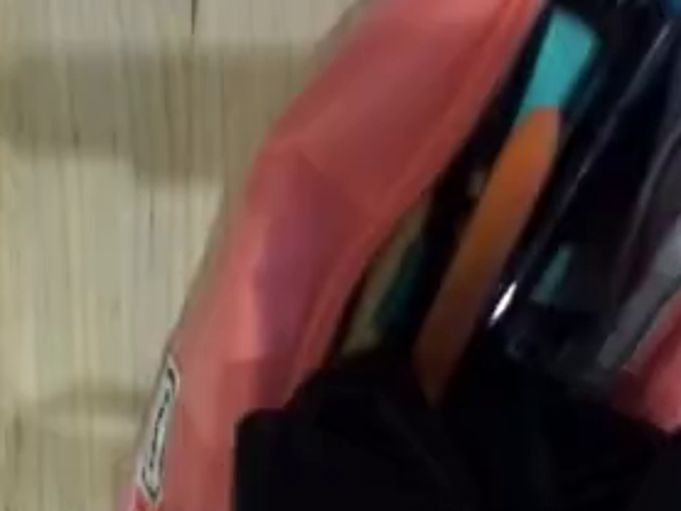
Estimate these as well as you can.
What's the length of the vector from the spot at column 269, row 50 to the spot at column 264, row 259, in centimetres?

8.1 cm.

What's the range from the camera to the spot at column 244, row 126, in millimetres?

260 mm.

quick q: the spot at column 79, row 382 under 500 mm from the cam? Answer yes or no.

Yes.

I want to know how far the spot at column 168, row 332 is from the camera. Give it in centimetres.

26.1 cm.

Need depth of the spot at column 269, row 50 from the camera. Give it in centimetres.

26.0 cm.

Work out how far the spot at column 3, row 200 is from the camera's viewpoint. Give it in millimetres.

254 mm.

